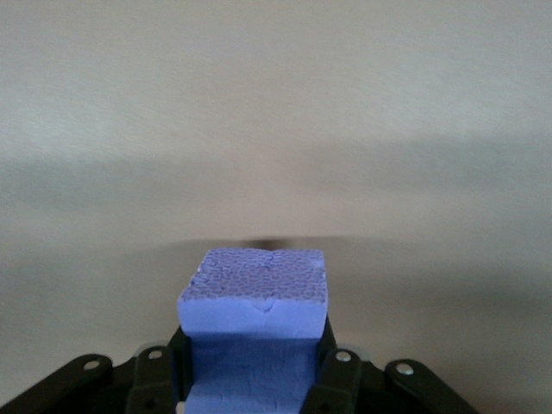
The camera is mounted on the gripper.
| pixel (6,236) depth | 20.8 centimeters |
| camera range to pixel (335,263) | 21.5 centimeters |
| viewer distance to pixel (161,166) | 20.1 centimeters |
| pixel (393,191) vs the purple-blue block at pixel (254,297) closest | the purple-blue block at pixel (254,297) |
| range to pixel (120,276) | 21.4 centimeters |
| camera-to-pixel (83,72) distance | 19.0 centimeters |
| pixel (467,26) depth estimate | 18.8 centimeters |
